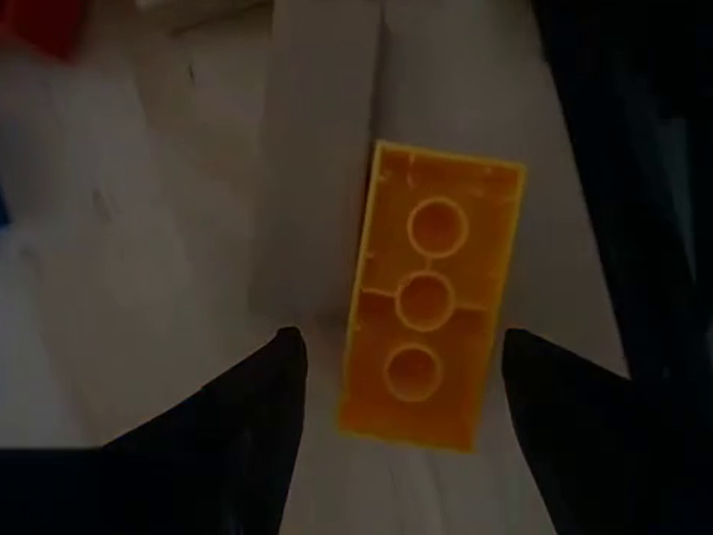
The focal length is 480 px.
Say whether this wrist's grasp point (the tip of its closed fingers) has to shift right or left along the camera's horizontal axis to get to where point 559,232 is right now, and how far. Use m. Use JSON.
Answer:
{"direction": "right", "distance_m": 0.040}

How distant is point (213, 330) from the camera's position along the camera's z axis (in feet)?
0.432

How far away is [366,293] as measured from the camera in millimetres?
109

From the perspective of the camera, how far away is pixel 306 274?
0.382 feet

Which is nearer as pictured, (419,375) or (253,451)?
(253,451)

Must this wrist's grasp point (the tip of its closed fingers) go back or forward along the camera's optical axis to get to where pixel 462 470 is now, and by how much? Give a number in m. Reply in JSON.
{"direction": "forward", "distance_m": 0.020}

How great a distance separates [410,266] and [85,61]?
0.103m

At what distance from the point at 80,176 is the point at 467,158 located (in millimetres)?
103

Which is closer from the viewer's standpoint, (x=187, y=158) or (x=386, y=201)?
(x=386, y=201)

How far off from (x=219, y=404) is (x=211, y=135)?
3.25 inches

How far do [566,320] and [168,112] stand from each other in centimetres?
11.9

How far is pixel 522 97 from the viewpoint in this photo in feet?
0.398

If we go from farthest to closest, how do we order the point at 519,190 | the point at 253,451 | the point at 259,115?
the point at 259,115, the point at 519,190, the point at 253,451

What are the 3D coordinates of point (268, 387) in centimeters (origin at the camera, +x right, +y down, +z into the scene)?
(-1.4, 1.9, 7.6)

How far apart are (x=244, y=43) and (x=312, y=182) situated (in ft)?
0.144

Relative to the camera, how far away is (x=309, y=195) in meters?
0.115

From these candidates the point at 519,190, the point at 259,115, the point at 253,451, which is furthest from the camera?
the point at 259,115

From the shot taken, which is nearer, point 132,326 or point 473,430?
point 473,430

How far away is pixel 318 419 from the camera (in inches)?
5.17

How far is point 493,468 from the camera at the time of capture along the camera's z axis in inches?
5.08

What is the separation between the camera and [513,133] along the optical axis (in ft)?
0.400

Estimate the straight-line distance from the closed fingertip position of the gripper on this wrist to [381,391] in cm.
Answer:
1.1

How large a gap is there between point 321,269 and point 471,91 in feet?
0.193

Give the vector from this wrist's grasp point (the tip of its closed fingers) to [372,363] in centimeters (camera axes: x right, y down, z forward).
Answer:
(-0.9, 0.2, 0.1)

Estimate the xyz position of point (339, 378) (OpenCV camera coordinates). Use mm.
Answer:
(-5, 30, 130)

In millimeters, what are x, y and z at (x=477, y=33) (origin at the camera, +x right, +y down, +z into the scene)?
(30, -59, 120)

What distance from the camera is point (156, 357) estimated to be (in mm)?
133
